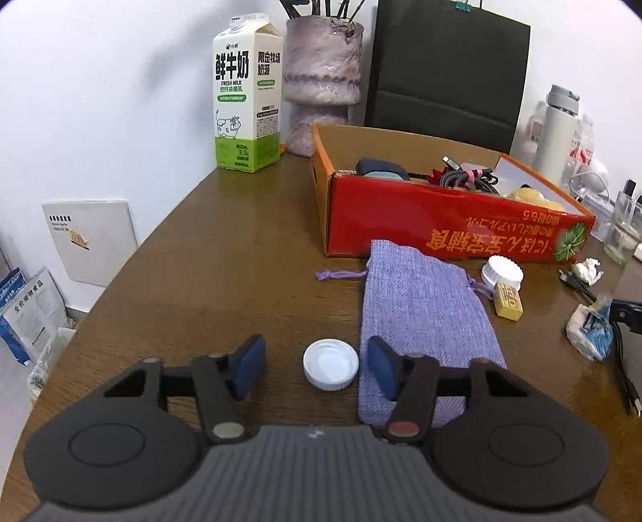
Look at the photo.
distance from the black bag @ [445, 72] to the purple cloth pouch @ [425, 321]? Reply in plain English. It's about 41.5 centimeters.
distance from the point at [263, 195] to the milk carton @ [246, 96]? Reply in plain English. It's about 14.2 centimeters.
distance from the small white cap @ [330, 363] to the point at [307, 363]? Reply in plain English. It's about 1.3 centimeters.
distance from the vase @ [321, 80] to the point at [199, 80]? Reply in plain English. It's about 29.1 centimeters.
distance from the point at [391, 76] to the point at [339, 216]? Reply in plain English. It's about 32.1 centimeters.
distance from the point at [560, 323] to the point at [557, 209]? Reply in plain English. It's about 15.2 centimeters.
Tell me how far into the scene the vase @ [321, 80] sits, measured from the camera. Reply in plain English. Maybe 38.7 centimeters.
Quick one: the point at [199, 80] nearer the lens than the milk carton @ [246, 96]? No
